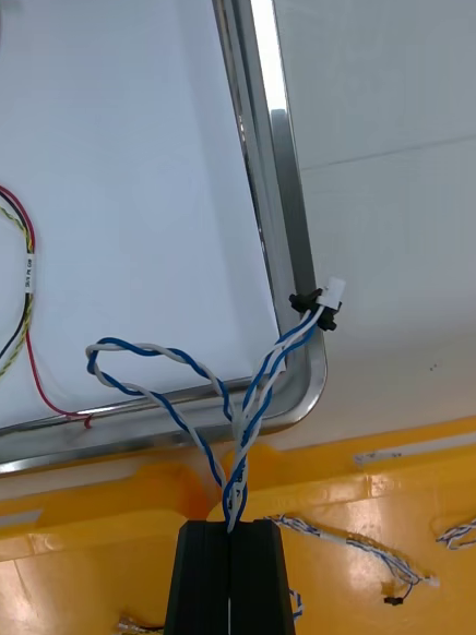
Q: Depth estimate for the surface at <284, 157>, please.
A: Approx. 22.5 centimetres
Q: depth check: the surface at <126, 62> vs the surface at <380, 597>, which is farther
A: The surface at <380, 597>
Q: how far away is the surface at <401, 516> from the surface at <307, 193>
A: Approx. 23.3 centimetres
